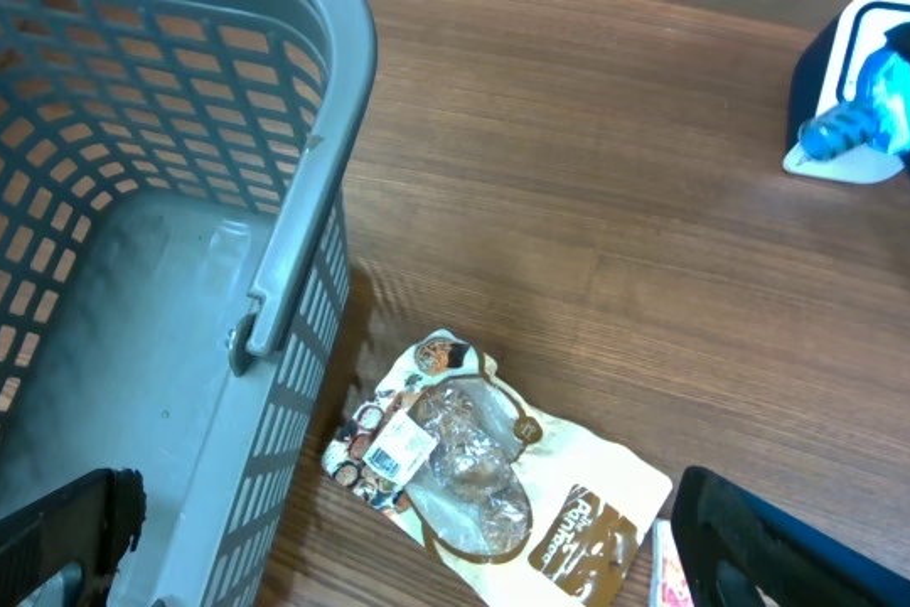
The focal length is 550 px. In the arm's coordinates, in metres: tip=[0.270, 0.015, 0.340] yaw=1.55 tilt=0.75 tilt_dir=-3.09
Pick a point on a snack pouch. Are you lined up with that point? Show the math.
Snack pouch: pixel (526, 499)
Where the gripper would land if it went straight down: (426, 476)
Offset right in the image ≈ 0.074 m
Offset up in the image ≈ -0.015 m
Image right, in the arm's axes = (cos(yaw), sin(yaw)) = (cos(1.55), sin(1.55)) = (0.021, 1.000)
Image up, in the arm's axes = (-sin(yaw), cos(yaw)) = (-1.000, 0.021)
Move = offset right × image right + offset up × image up = 0.074 × (0.021, 1.000) + (-0.015) × (-1.000, 0.021) = (0.017, 0.074) m
New position = tip + move = (0.270, 0.015) + (0.017, 0.074) = (0.287, 0.089) m
Length of the move = √(0.017² + 0.074²) = 0.076 m
Lined up (within 0.02 m)? 0.076 ≥ 0.02, so no
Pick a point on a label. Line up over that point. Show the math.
Label: pixel (398, 452)
Where the gripper would land if it went straight down: (426, 476)
Offset right in the image ≈ -0.021 m
Offset up in the image ≈ 0.018 m
Image right, in the arm's axes = (cos(yaw), sin(yaw)) = (cos(1.55), sin(1.55)) = (0.021, 1.000)
Image up, in the arm's axes = (-sin(yaw), cos(yaw)) = (-1.000, 0.021)
Move = offset right × image right + offset up × image up = -0.021 × (0.021, 1.000) + 0.018 × (-1.000, 0.021) = (-0.018, -0.021) m
New position = tip + move = (0.270, 0.015) + (-0.018, -0.021) = (0.252, -0.006) m
Length of the move = √((-0.018)² + (-0.021)²) = 0.028 m
Lined up to begin with (within 0.02 m)? 0.028 ≥ 0.02, so no
